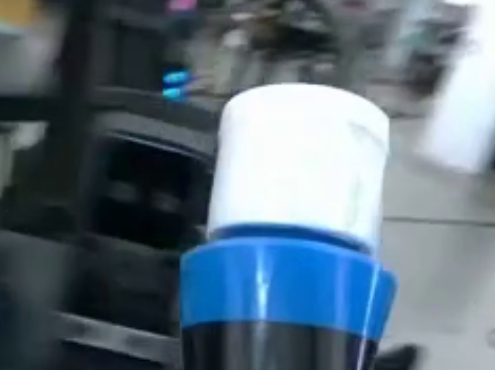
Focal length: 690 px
1. Width of the white cap near (303,159) please.
A) 10.1 cm
B) 2.4 cm
C) 4.9 cm
B
2. What distance separates the white cap near (303,159) from the camera?
A) 17.8 cm
B) 9.5 cm
C) 33.3 cm
B
